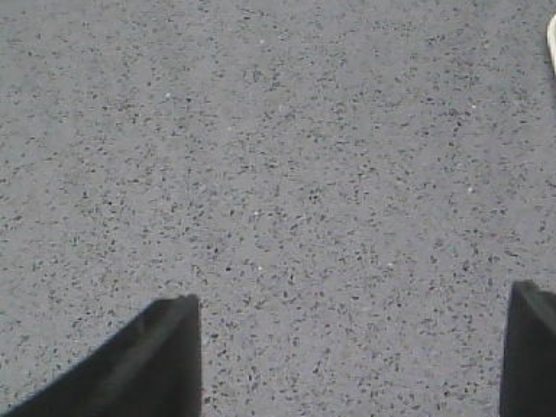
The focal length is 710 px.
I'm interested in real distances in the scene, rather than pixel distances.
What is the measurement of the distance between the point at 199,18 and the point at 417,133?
17.3 centimetres

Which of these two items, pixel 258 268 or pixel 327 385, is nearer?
pixel 327 385

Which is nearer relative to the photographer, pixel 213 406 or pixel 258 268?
pixel 213 406

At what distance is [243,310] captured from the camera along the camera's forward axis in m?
0.337

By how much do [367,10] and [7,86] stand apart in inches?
8.90

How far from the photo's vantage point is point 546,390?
0.326 ft

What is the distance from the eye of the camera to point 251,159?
1.278 feet

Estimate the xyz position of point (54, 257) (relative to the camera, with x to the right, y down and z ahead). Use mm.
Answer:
(-110, 24, 369)

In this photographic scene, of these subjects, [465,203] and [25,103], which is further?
[25,103]

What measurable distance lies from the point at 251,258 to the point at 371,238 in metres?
0.060

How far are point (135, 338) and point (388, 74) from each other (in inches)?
13.45

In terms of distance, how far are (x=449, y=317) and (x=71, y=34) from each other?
306 millimetres

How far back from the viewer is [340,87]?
1.358 feet

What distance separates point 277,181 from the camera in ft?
1.242

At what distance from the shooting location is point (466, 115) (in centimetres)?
38.9

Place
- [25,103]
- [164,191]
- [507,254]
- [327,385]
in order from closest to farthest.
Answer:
[327,385] → [507,254] → [164,191] → [25,103]

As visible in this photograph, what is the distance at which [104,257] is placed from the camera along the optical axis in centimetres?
36.5

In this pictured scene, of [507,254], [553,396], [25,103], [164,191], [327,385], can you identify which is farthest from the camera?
[25,103]

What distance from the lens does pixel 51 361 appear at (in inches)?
13.23

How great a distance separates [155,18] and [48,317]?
0.215 metres

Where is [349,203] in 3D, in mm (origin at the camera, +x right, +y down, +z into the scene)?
(37, -3, 364)

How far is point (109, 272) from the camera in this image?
1.179 ft

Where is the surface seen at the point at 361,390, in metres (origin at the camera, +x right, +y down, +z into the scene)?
(0.036, 0.078, 0.307)
